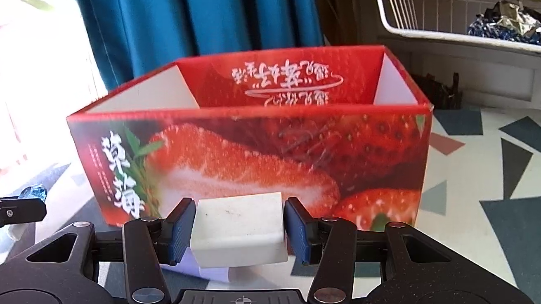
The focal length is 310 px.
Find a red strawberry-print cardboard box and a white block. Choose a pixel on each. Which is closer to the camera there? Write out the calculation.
Red strawberry-print cardboard box: at (331, 128), depth ≈ 18.0 cm
White block: at (234, 230), depth ≈ 12.8 cm
Comparison: 12.8 < 18.0
Answer: white block
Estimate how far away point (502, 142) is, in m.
0.316
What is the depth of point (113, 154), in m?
0.252
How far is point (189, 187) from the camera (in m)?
0.237
